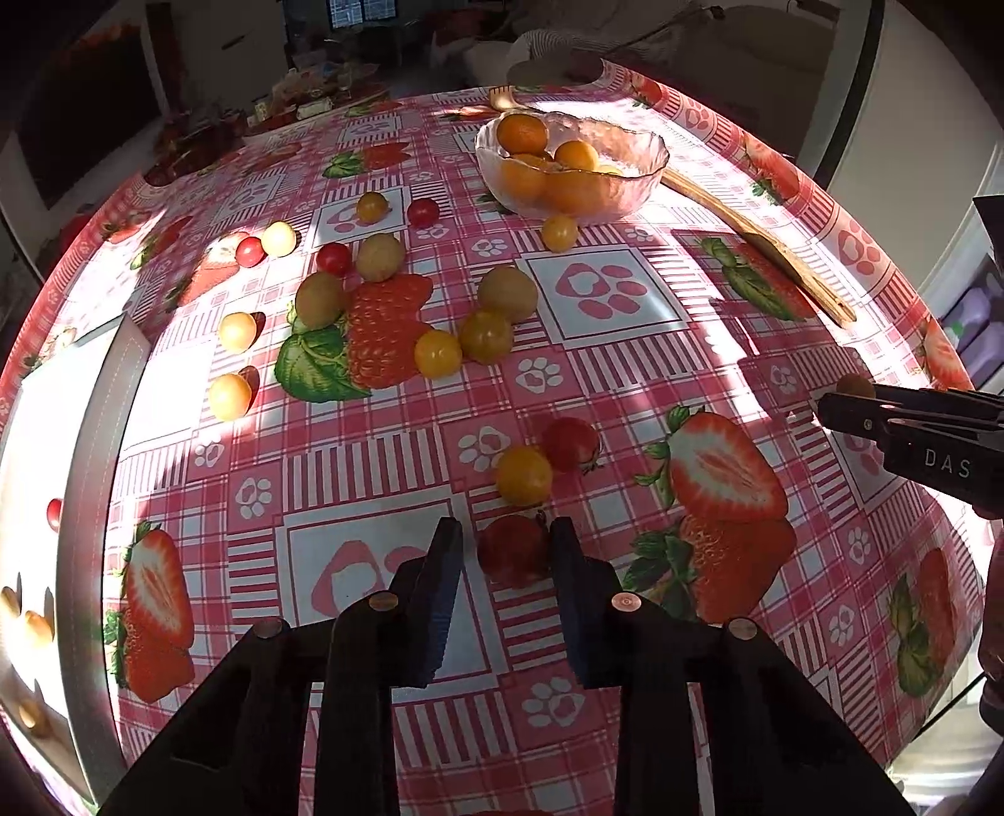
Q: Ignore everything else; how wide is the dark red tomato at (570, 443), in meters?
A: roughly 0.02m
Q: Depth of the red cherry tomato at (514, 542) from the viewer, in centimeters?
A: roughly 11cm
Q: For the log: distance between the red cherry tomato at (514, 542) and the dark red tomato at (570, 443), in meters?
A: roughly 0.04m
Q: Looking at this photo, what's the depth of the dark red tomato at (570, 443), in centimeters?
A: roughly 13cm
